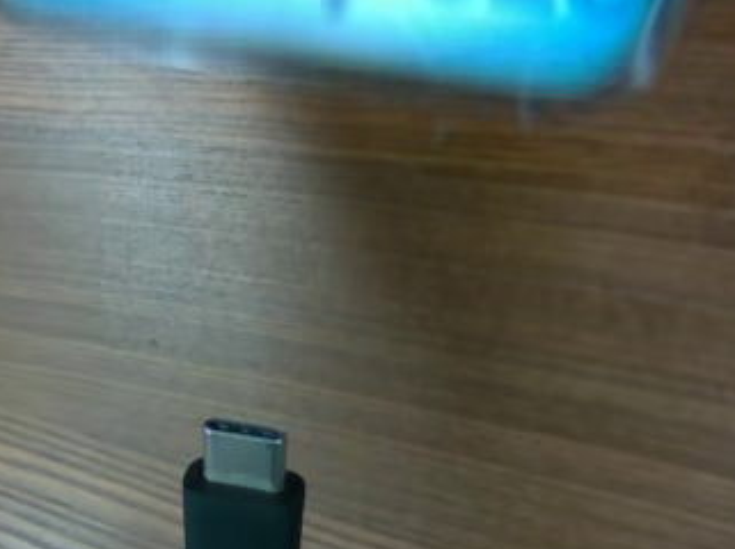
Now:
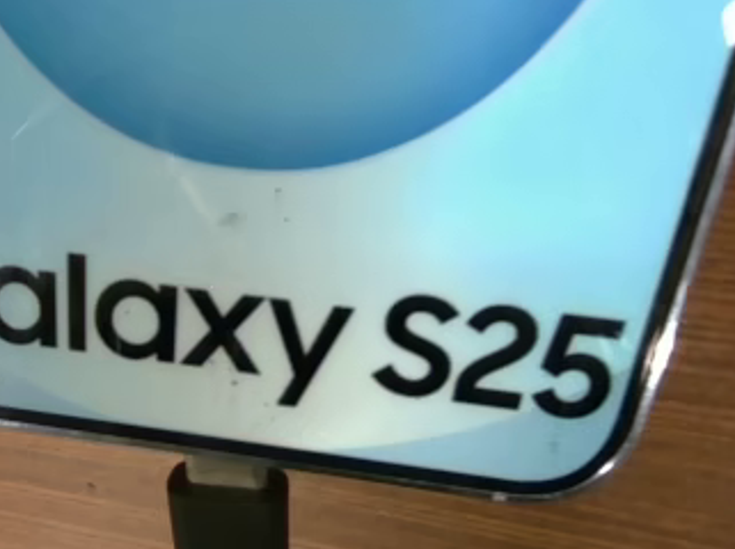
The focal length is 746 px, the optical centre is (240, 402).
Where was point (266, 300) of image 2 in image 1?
out of view
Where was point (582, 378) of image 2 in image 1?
out of view
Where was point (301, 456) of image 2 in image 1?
moved
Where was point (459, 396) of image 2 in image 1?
out of view
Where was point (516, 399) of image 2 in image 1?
out of view
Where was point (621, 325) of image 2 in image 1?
out of view
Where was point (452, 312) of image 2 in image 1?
out of view
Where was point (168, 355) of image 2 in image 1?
out of view
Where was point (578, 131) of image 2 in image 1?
out of view
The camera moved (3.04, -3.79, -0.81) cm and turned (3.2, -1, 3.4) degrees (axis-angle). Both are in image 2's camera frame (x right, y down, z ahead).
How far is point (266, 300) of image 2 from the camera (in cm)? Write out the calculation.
Match in image 1: out of view, so can't triangulate
Depth: about 5.9 cm
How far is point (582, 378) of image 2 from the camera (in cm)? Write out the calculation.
Match in image 1: out of view, so can't triangulate
Depth: about 5.7 cm
